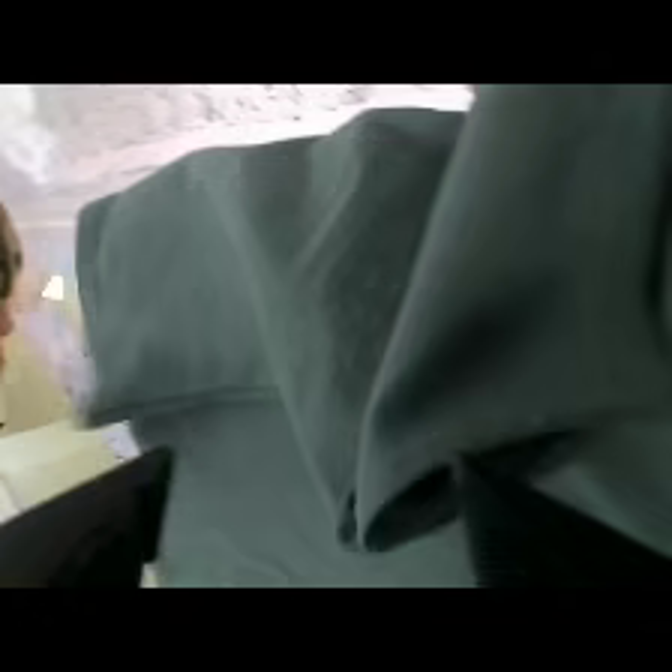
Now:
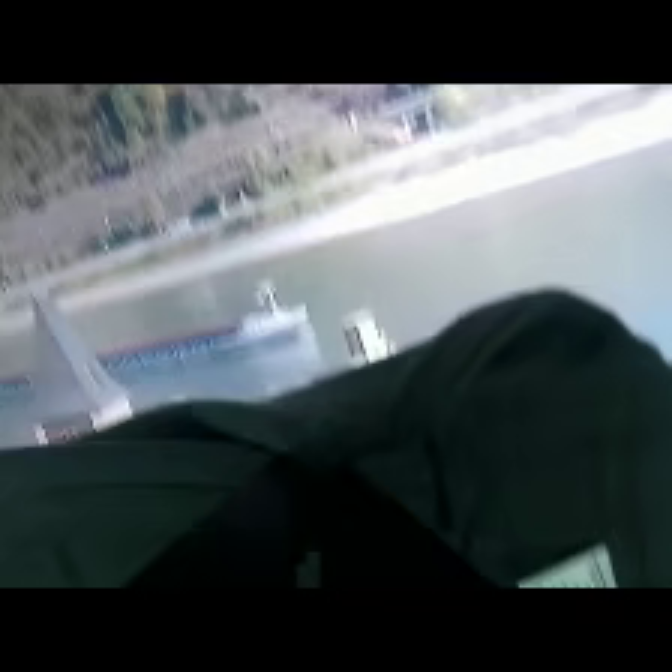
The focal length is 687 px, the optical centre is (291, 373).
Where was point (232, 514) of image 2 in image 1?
on the gripper
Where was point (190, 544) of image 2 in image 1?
on the gripper
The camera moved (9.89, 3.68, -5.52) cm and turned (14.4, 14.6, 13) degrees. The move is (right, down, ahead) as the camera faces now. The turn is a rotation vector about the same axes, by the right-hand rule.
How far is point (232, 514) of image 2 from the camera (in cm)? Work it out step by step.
In image 1: it moves with the camera, so can't triangulate
Depth by eye ≈ 12.2 cm
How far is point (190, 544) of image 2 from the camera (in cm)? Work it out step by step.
In image 1: it moves with the camera, so can't triangulate
Depth by eye ≈ 10.9 cm
